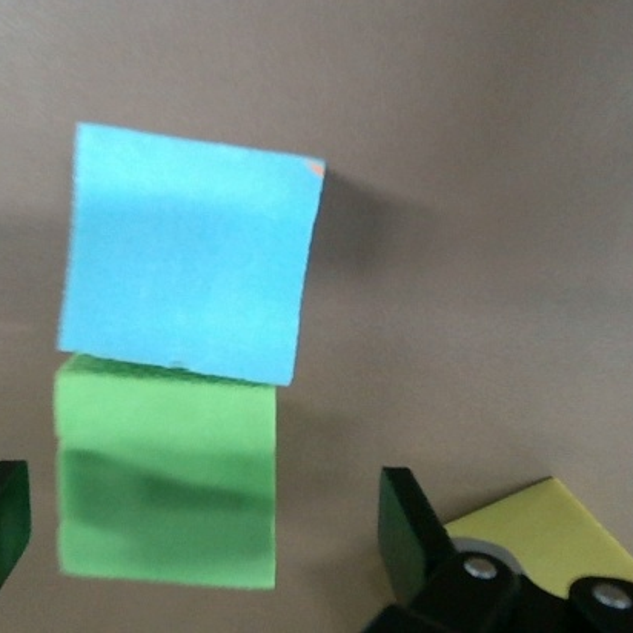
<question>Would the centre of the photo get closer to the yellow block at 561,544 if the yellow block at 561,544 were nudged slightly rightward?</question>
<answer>No</answer>
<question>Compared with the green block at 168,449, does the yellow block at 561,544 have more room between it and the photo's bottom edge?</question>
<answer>No</answer>
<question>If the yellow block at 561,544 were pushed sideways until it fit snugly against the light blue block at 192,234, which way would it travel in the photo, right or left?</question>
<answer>Left</answer>
